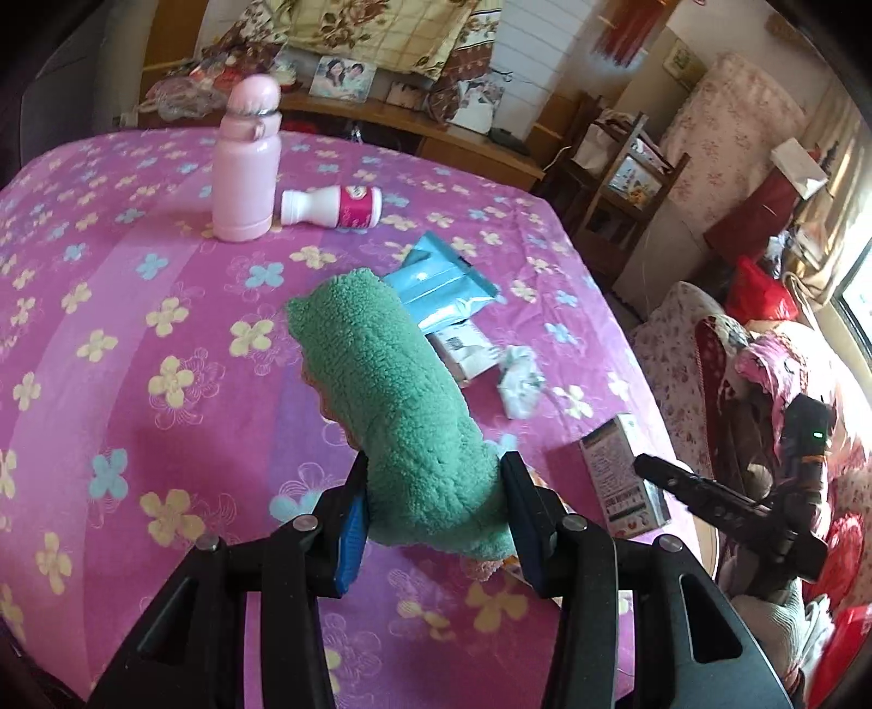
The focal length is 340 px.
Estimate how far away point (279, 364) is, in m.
0.222
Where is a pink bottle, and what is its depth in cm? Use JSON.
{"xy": [249, 144], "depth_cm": 20.3}
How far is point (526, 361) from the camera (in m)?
0.269
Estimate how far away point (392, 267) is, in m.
0.333
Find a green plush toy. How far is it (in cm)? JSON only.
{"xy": [380, 380], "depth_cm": 11.3}
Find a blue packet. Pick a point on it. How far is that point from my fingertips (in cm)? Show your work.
Where the fingertips would meet: pixel (434, 462), depth ≈ 13.1 cm
Blue packet: pixel (437, 284), depth ≈ 26.0 cm
Ahead = object depth - fingertip depth = 26.0 - 13.1 = 12.9 cm
Right of the fingertips ≈ 0.2 cm
Down from the fingertips ≈ -10.6 cm
Straight-line distance = √(ahead² + right² + down²) = √(12.9² + 0.2² + (-10.6)²) = 16.7 cm
